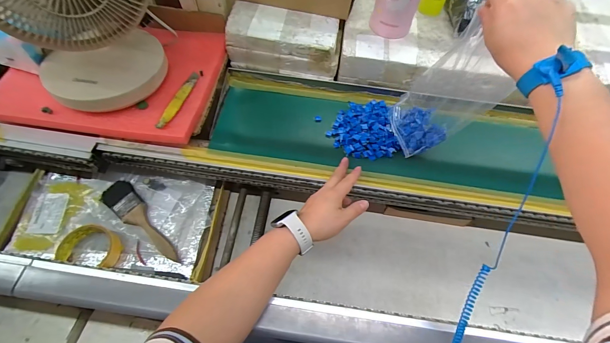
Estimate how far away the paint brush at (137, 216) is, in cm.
53.5
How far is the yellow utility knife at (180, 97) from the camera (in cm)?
52.3
